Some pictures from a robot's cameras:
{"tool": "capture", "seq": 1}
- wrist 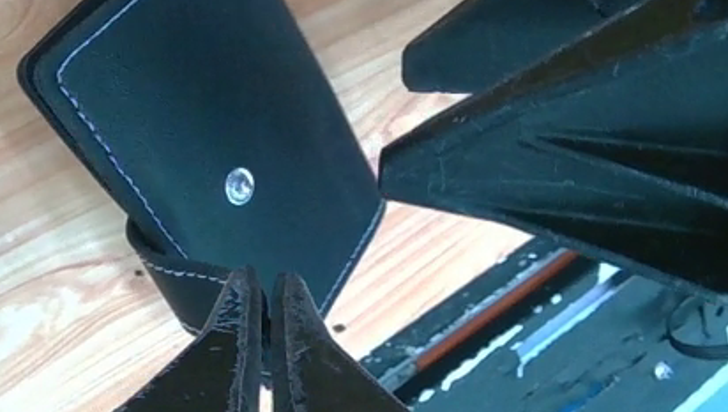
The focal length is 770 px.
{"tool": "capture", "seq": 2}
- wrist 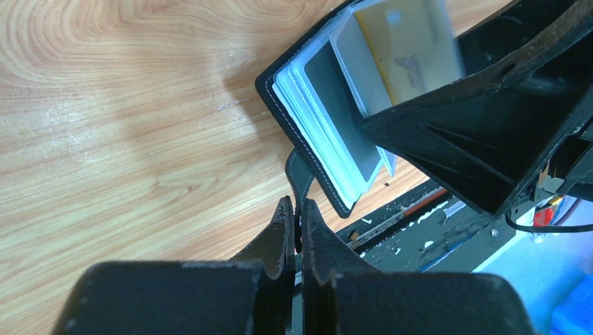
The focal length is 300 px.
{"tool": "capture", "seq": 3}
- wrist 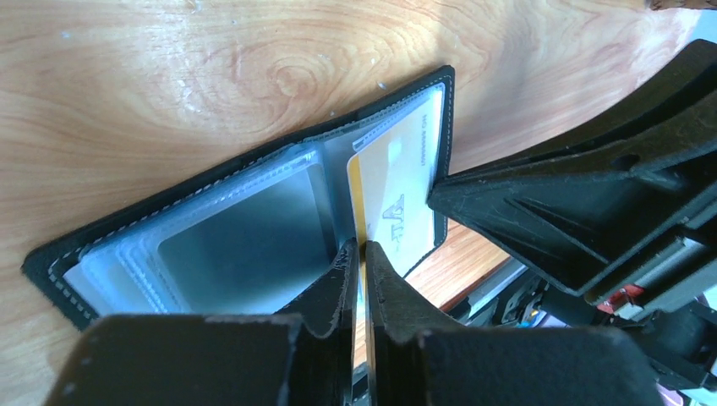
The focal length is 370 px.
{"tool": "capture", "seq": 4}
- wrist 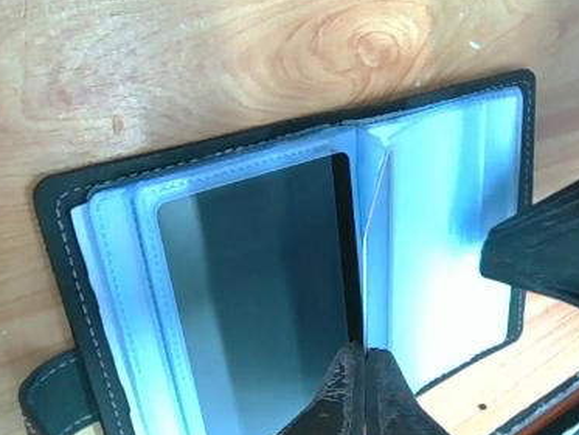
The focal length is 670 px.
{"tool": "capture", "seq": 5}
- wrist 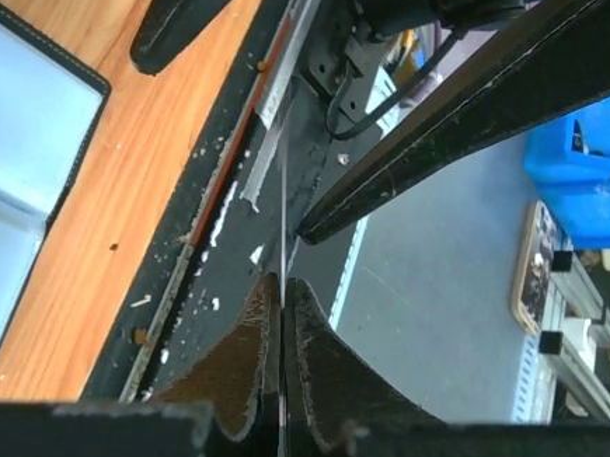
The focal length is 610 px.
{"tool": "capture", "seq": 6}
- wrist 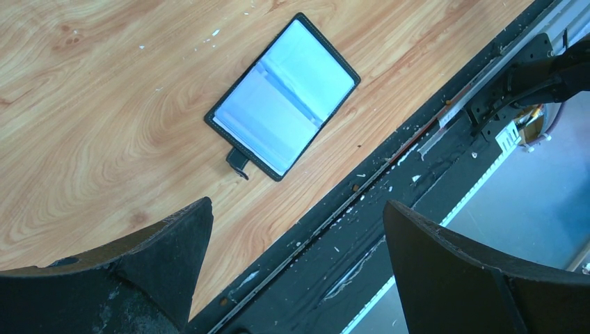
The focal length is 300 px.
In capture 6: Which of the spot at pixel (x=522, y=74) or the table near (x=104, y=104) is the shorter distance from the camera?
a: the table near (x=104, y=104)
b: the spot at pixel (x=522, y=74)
a
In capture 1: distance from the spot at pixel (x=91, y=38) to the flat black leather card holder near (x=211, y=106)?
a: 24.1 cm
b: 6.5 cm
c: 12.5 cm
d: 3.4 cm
d
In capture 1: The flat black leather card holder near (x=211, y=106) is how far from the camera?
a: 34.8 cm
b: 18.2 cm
b
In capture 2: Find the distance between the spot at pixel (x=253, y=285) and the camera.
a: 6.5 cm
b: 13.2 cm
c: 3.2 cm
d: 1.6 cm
c
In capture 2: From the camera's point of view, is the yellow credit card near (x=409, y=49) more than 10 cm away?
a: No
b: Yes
b
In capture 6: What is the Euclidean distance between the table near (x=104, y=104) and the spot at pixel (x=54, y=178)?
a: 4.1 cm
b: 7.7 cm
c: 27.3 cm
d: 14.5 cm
b
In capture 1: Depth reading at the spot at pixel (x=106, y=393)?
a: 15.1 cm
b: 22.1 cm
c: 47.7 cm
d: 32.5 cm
b
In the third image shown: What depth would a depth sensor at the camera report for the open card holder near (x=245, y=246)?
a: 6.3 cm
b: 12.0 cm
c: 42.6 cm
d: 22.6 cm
b
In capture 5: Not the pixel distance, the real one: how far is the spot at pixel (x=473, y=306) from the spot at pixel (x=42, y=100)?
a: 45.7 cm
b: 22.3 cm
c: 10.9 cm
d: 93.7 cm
a
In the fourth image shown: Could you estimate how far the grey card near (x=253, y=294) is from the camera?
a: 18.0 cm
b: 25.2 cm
a
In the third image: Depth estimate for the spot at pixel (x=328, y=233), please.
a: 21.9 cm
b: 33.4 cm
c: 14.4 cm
c
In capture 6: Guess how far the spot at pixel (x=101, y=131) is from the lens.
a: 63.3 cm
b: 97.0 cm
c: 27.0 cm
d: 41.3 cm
c
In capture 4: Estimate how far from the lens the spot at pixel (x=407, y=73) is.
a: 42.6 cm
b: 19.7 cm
b
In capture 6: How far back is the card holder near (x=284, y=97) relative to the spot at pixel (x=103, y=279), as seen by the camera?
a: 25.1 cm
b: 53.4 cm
a
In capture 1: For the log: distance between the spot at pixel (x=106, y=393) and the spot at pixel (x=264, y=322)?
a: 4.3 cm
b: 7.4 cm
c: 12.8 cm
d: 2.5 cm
c
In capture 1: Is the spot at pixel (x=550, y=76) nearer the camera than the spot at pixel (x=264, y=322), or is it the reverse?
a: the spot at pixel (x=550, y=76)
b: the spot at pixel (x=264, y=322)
b
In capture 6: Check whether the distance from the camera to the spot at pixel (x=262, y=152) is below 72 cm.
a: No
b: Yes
b
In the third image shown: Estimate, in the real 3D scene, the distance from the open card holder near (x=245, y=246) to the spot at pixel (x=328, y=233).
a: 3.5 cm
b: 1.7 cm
a
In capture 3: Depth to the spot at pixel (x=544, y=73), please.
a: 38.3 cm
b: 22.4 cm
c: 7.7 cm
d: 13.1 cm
b
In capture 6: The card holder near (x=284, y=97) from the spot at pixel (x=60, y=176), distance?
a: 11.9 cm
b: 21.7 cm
b
